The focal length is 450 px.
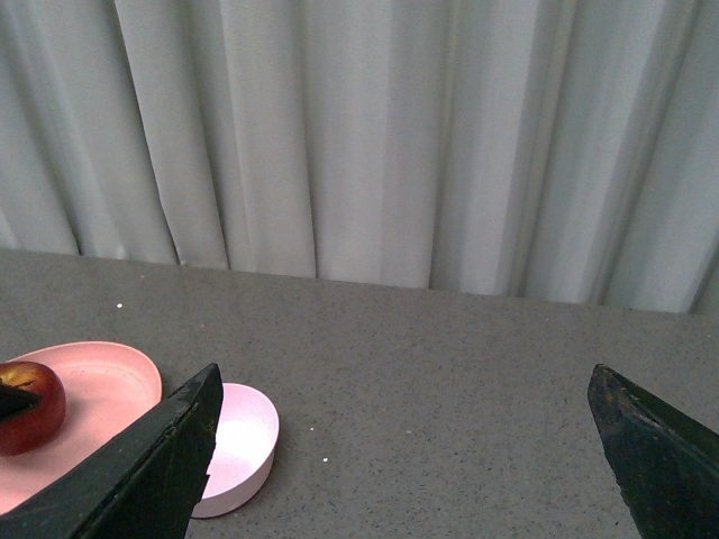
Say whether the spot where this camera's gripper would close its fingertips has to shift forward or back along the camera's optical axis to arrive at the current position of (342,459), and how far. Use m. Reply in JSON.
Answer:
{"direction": "forward", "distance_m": 0.319}

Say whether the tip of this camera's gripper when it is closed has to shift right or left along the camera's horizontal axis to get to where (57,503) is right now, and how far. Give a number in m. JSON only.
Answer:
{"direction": "left", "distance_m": 0.050}

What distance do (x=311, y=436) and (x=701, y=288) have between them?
59.7cm

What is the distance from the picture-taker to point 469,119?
570mm

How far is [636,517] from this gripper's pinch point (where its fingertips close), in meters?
0.054

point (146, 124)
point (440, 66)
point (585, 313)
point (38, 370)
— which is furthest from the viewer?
point (585, 313)

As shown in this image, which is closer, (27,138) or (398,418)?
(398,418)

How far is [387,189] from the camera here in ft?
1.990

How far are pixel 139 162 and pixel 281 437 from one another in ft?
1.446

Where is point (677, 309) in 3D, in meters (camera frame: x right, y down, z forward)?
(0.465, 0.050, 0.649)

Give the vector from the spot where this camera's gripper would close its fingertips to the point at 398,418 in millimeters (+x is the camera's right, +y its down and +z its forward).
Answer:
(32, 126, 362)

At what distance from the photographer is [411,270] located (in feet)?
2.216

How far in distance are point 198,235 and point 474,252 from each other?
1.362 ft

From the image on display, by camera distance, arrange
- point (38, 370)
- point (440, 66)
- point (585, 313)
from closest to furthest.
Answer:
point (38, 370), point (440, 66), point (585, 313)

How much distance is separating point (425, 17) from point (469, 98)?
11.0 cm

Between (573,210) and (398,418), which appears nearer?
(398,418)

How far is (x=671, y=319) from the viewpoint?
0.610 meters

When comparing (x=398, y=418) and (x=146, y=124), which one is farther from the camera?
(x=146, y=124)

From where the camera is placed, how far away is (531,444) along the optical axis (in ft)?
1.422

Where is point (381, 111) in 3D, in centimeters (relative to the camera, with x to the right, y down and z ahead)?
(2.6, -20.3, 55.3)

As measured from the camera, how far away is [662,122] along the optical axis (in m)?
0.573

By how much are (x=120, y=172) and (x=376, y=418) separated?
498mm

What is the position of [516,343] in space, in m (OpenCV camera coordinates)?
(0.198, 0.086, 0.567)

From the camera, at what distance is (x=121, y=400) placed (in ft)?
1.568

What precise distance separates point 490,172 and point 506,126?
0.204ft

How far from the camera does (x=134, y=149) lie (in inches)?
24.41

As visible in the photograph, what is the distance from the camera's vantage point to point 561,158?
0.599m
